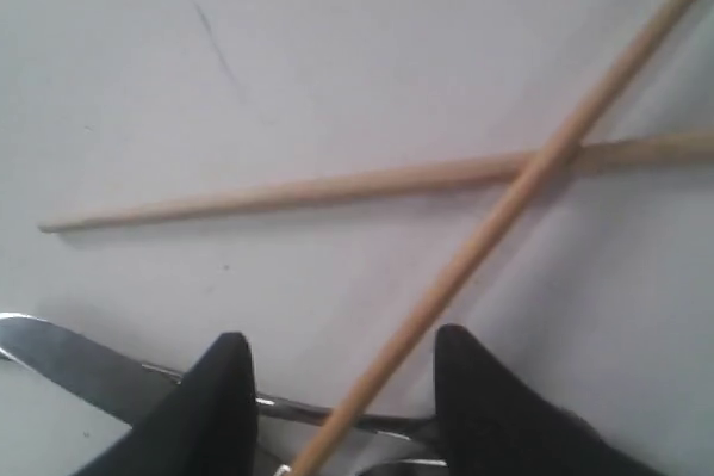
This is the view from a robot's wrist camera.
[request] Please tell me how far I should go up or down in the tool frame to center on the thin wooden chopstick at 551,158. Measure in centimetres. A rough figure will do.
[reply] 4 cm up
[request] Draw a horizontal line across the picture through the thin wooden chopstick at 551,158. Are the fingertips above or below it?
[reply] below
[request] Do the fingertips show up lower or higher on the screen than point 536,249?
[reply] lower
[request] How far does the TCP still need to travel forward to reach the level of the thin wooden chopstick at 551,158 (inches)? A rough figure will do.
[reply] about 2 in
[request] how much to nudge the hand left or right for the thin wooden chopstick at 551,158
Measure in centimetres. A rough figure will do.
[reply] 6 cm right
